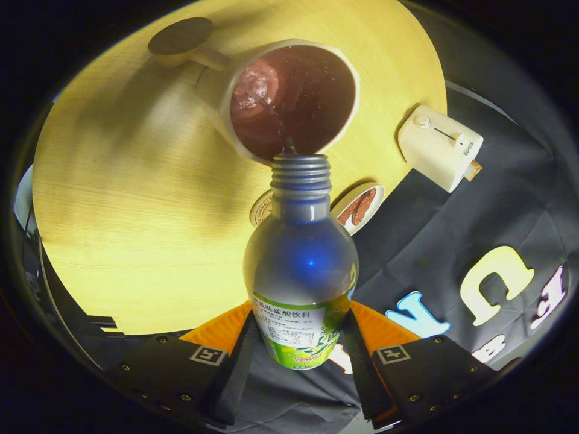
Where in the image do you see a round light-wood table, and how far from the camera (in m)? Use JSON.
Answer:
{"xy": [140, 199], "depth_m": 0.180}

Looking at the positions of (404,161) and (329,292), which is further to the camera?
(404,161)

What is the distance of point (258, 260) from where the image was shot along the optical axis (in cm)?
8.7

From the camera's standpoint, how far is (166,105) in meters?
0.129

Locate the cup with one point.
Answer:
[290, 99]

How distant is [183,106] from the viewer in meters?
0.140

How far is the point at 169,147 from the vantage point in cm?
16.4

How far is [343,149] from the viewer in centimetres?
31.3

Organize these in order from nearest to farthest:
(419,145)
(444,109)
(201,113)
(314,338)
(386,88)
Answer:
(314,338)
(201,113)
(386,88)
(419,145)
(444,109)

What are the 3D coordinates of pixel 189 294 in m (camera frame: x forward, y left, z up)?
(0.358, 0.220, -0.188)

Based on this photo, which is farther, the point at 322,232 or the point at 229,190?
the point at 229,190

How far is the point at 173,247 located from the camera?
254mm

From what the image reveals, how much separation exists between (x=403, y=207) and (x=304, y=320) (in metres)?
0.677

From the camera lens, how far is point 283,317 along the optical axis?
0.285 ft

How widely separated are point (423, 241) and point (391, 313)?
340 millimetres

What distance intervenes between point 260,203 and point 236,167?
0.079 metres

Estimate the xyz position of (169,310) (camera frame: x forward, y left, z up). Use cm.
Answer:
(35.6, 29.4, -25.0)

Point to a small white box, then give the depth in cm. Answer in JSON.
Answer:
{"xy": [439, 147], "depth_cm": 29.6}

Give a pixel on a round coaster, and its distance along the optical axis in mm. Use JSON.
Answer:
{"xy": [261, 210], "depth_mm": 294}

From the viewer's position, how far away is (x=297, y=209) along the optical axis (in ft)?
0.274

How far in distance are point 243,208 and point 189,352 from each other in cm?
23.7

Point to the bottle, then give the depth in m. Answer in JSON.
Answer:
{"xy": [301, 265], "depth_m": 0.079}
